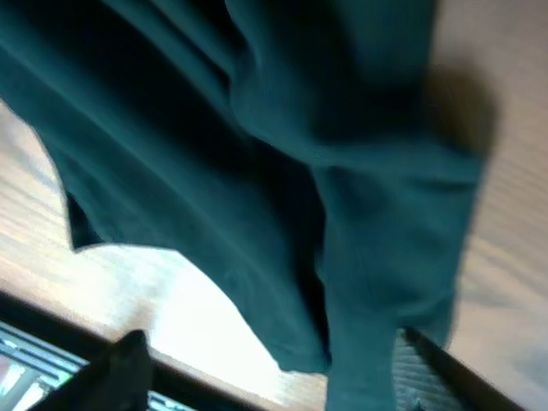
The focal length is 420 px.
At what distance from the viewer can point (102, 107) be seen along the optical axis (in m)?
0.173

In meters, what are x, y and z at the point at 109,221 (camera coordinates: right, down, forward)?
(-0.095, 0.009, 0.238)

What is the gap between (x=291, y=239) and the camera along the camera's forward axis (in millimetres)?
194

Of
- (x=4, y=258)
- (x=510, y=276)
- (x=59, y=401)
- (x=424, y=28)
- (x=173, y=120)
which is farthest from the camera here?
(x=4, y=258)

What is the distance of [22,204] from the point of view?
258mm

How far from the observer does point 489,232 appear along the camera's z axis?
0.630ft

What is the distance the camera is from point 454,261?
0.640 feet

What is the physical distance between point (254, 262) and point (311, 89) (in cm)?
8.9

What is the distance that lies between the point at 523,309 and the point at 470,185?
88 mm

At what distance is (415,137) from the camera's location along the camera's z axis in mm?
153

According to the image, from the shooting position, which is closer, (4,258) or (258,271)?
(258,271)

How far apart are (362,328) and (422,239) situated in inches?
2.20

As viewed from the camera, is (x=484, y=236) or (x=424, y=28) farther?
(x=484, y=236)

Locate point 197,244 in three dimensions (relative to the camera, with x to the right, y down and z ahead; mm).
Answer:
(-43, 22, 230)

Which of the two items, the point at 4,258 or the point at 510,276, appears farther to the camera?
the point at 4,258

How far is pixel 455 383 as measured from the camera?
0.068 metres

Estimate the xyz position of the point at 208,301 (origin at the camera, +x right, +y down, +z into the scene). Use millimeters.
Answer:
(-42, 63, 268)

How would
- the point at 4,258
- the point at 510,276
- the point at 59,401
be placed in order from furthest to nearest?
the point at 4,258 > the point at 510,276 > the point at 59,401

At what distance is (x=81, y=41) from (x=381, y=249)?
0.155 m

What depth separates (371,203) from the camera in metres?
0.179

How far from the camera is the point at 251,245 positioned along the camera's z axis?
0.637 ft

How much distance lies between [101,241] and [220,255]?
0.080 metres

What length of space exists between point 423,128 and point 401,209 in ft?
0.130
